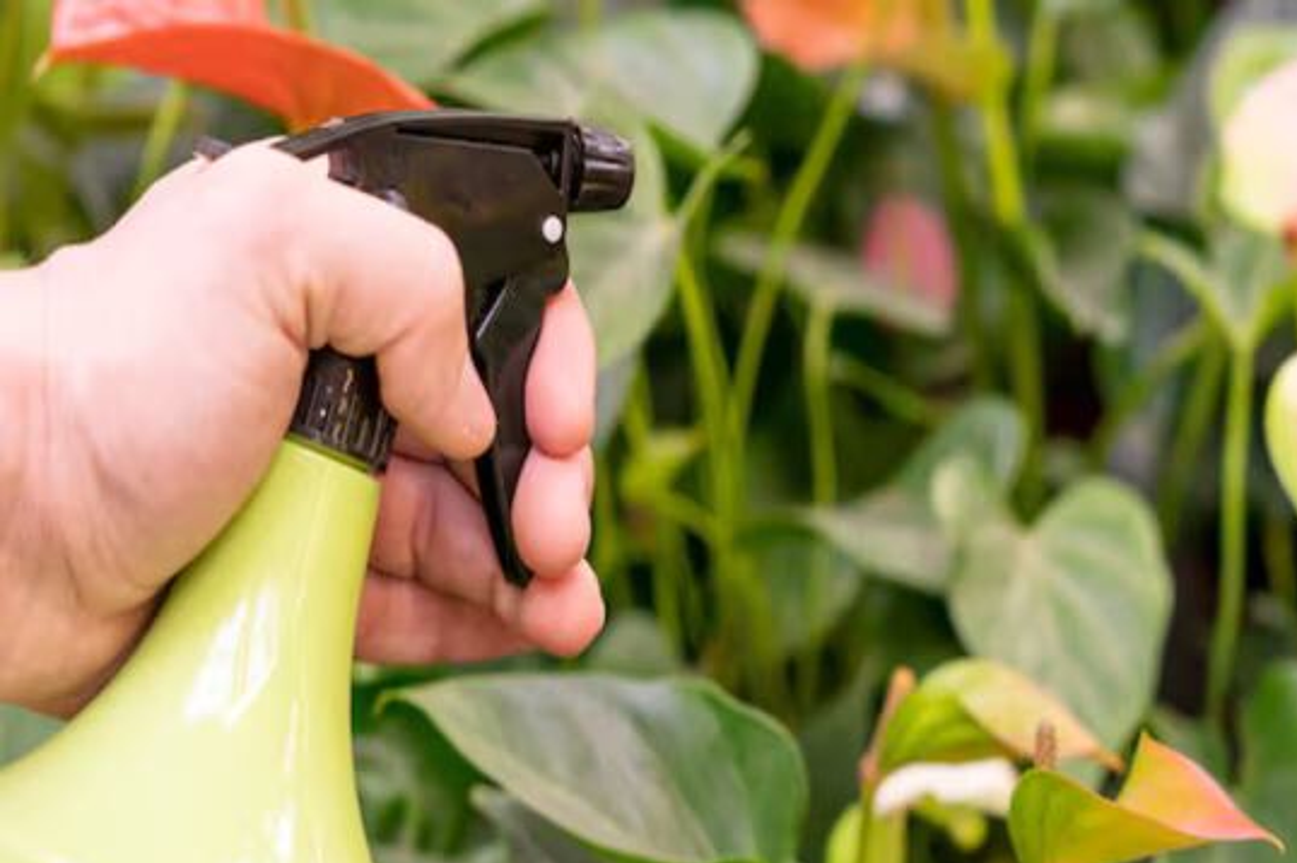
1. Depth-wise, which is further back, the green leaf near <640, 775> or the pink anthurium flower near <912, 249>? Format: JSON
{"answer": "pink anthurium flower"}
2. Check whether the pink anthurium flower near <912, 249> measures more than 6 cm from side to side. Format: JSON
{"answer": false}
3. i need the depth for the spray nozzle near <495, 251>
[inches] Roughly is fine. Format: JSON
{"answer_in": 26}
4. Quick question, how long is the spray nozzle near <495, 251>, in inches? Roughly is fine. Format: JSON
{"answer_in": 4}
